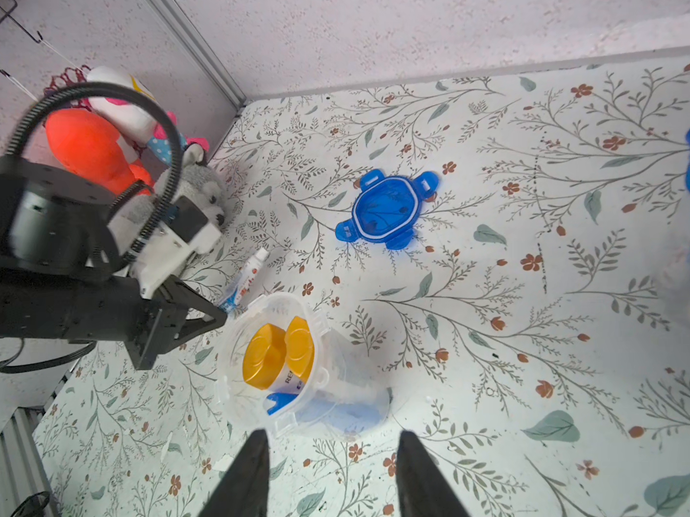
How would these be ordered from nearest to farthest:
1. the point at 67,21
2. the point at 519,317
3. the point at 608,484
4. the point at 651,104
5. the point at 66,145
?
the point at 608,484
the point at 519,317
the point at 651,104
the point at 66,145
the point at 67,21

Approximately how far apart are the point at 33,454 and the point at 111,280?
18.42 inches

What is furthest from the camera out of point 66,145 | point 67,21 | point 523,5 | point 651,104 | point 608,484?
point 67,21

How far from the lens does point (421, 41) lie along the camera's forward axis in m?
0.481

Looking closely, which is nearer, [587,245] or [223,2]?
[587,245]

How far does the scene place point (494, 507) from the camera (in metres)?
0.233

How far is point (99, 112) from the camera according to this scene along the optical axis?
53.1 cm

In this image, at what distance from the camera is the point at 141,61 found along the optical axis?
0.635 meters

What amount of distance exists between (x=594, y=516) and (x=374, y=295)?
0.735ft

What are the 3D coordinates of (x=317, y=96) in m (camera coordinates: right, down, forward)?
(-0.051, -0.275, 0.600)

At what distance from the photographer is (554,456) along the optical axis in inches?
9.14

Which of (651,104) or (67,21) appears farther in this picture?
(67,21)

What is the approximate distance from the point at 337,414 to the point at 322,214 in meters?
0.276

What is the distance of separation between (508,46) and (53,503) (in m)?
0.830

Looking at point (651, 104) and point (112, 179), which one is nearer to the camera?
point (651, 104)

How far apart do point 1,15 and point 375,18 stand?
544 mm

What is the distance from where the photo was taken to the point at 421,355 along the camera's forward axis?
0.304 m

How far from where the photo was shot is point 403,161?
429mm

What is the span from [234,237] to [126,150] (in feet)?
0.809

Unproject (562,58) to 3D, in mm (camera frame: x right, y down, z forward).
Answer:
(261, -225, 411)

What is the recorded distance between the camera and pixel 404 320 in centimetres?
32.7

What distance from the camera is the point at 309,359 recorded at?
0.211m

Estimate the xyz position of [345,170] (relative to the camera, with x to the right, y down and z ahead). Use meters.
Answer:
(-0.001, -0.117, 0.472)
